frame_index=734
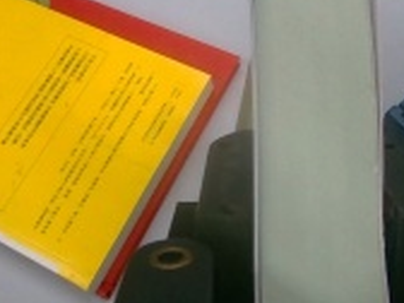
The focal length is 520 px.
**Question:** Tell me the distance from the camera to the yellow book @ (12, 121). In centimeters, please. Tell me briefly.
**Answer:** 33.9 centimeters or so.

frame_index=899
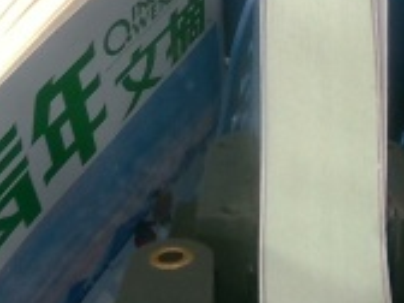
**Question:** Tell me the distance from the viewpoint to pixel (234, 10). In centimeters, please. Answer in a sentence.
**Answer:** It's roughly 28.2 centimeters from the lens.

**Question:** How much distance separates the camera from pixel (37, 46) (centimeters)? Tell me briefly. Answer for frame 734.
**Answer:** About 35.7 centimeters from the camera.

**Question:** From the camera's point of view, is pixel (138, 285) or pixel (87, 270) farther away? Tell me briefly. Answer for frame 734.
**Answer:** Pixel (87, 270), by depth.

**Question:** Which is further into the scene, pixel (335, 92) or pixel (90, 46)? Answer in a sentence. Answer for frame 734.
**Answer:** That's pixel (90, 46).

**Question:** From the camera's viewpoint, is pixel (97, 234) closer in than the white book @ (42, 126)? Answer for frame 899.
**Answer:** no

